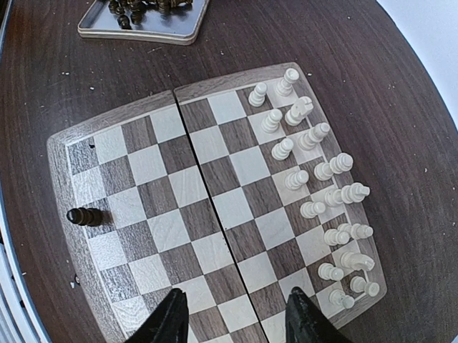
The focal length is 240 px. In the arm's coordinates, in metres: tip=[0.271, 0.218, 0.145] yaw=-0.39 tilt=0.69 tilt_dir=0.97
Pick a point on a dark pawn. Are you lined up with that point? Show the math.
Dark pawn: pixel (91, 217)
Spot straight below the gripper: (216, 266)
Error right in the image: about -0.105 m
Error up in the image: about 0.038 m
Image right, in the arm's axes = (cos(yaw), sin(yaw)) = (cos(-0.39), sin(-0.39)) = (0.925, -0.380)
Image up, in the arm's axes = (-sin(yaw), cos(yaw)) = (0.380, 0.925)
Move = error right * image right + error up * image up = -0.105 * (0.925, -0.380) + 0.038 * (0.380, 0.925) = (-0.083, 0.075) m
New position = tip + move = (0.271, 0.218) + (-0.083, 0.075) = (0.188, 0.293) m
Distance to move = sqrt((-0.083)^2 + 0.075^2) = 0.112 m
Lined up (within 0.02 m)? 0.112 >= 0.02, so no
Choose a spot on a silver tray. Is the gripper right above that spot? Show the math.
Silver tray: pixel (177, 28)
Spot straight below the gripper: (216, 266)
Error right in the image: about -0.050 m
Error up in the image: about 0.276 m
Image right, in the arm's axes = (cos(yaw), sin(yaw)) = (cos(-0.39), sin(-0.39)) = (0.925, -0.380)
Image up, in the arm's axes = (-sin(yaw), cos(yaw)) = (0.380, 0.925)
Move = error right * image right + error up * image up = -0.050 * (0.925, -0.380) + 0.276 * (0.380, 0.925) = (0.059, 0.274) m
New position = tip + move = (0.271, 0.218) + (0.059, 0.274) = (0.330, 0.492) m
Distance to move = sqrt(0.059^2 + 0.274^2) = 0.280 m
Lined up (within 0.02 m)? 0.280 >= 0.02, so no
